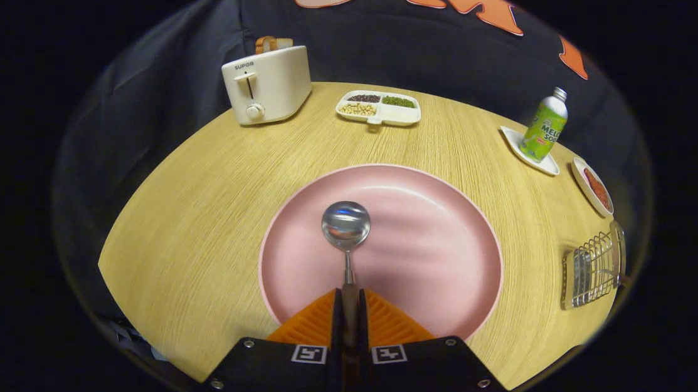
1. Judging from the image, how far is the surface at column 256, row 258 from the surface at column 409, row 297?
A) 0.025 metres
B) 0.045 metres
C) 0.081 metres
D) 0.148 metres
D)
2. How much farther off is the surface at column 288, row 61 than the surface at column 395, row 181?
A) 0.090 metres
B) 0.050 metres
B)
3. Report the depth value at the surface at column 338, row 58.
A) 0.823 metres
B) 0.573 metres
B)
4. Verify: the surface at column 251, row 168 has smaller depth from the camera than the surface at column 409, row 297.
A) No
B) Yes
A)
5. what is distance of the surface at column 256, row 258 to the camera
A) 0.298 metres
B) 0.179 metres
B)
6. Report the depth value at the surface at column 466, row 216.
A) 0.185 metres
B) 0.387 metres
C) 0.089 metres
A)
